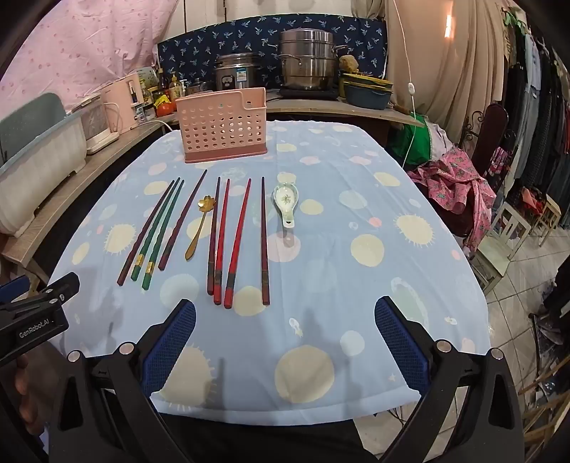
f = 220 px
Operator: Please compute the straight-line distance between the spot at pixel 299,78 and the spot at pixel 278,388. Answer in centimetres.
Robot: Roughly 108.6 centimetres.
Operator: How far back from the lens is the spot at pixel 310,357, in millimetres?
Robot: Looks like 172 millimetres.
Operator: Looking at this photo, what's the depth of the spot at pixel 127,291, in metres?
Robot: Close to 0.210 metres.
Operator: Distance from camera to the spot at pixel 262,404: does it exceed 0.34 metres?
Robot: no
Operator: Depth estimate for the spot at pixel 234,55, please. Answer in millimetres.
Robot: I'd say 780 millimetres.
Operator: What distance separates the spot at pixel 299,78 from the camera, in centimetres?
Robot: I'd estimate 81.5 centimetres.
